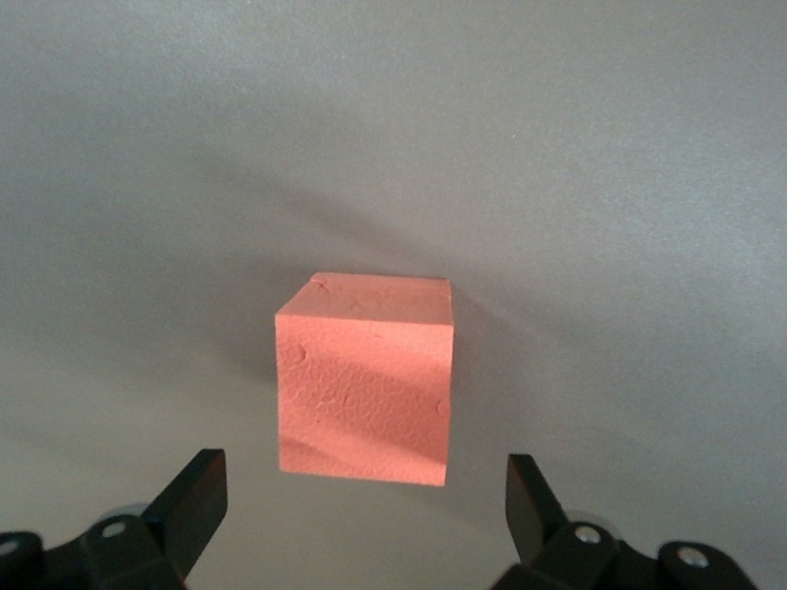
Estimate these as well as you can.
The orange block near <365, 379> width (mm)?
56 mm

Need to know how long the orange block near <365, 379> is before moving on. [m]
0.082 m

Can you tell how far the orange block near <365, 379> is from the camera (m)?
0.154 m

